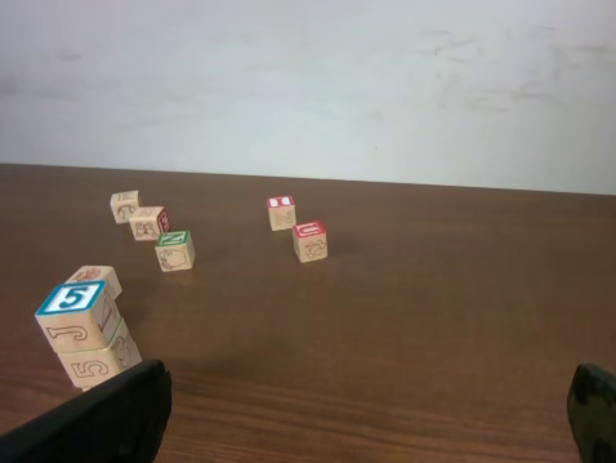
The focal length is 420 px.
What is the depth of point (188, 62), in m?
0.581
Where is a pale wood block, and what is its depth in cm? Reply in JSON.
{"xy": [77, 315], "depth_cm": 24.1}
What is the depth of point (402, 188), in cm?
61.9
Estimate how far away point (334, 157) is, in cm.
62.7
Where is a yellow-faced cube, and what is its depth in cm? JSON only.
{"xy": [92, 365], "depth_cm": 26.2}
